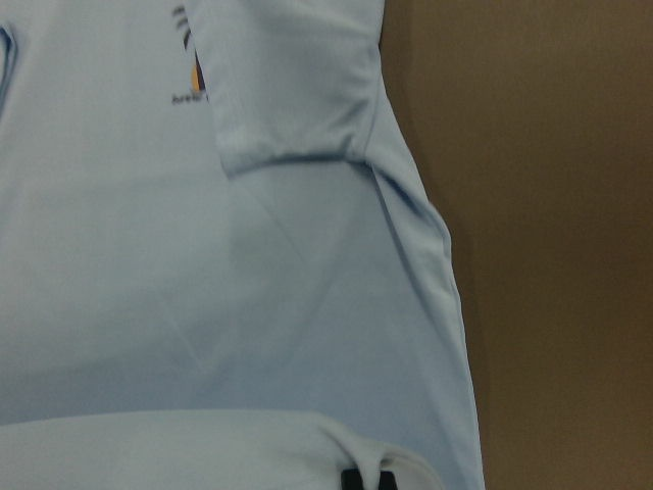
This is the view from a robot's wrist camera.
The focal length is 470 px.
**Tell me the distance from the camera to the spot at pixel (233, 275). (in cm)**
30.2cm

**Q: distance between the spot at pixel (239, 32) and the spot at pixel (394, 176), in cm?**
13.5cm

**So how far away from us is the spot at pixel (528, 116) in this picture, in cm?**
25.3cm

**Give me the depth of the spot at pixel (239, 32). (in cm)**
29.7cm

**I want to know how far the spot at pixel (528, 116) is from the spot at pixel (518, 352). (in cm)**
12.7cm

